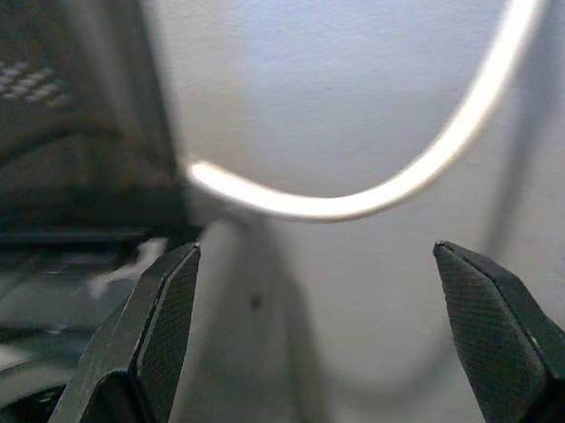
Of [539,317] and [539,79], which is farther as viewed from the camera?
[539,79]

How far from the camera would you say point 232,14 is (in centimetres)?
34.1

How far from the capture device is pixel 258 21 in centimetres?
34.2

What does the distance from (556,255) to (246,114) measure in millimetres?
336

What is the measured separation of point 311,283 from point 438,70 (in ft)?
0.90

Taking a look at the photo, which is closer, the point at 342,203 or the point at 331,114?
the point at 342,203

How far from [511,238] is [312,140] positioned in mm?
218

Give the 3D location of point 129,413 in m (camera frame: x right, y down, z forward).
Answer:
(-0.027, 0.036, 0.067)

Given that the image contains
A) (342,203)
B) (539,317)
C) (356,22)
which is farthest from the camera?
(356,22)

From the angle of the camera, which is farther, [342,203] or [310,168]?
[310,168]

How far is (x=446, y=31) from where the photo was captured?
31.5cm

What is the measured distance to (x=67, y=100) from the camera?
269 mm

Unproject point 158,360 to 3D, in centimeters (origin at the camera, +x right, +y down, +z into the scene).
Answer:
(-2.4, 2.9, 7.5)

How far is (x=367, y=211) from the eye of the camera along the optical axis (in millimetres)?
253

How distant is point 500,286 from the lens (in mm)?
84

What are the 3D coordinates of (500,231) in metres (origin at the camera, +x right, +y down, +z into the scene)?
(0.213, 0.019, 0.378)

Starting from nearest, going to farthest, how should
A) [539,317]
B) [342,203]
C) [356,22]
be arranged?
[539,317], [342,203], [356,22]

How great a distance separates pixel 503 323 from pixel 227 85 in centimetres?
34.2

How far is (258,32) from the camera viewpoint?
0.35 m

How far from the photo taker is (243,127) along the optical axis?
387 millimetres

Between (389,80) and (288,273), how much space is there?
0.816 ft

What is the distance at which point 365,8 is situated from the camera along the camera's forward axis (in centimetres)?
32.2

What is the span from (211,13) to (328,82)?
0.405 ft
